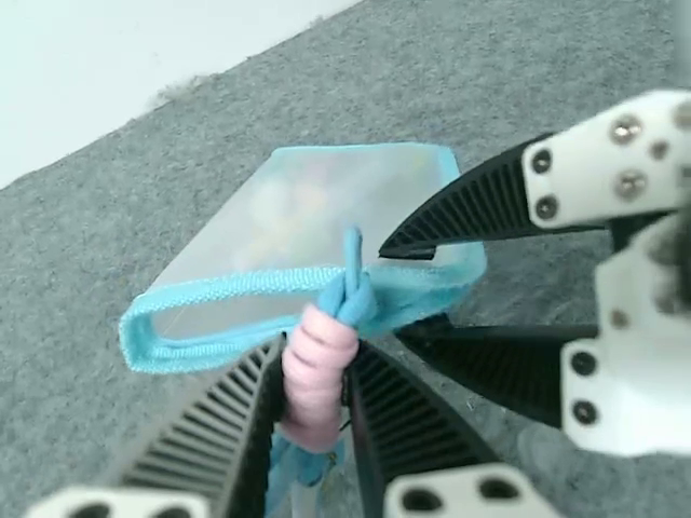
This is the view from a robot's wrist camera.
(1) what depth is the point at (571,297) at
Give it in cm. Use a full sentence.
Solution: Relative to the camera, the point at (571,297) sits at a depth of 23.8 cm.
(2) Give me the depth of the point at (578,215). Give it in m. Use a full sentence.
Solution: The distance from the camera to the point at (578,215) is 0.116 m.
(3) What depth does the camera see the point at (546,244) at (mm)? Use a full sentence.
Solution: Relative to the camera, the point at (546,244) sits at a depth of 256 mm.
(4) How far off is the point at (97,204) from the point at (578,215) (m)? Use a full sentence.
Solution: The point at (97,204) lies at a distance from the point at (578,215) of about 0.352 m.
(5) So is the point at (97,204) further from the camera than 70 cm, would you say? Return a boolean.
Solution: false
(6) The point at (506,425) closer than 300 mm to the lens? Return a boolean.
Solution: true
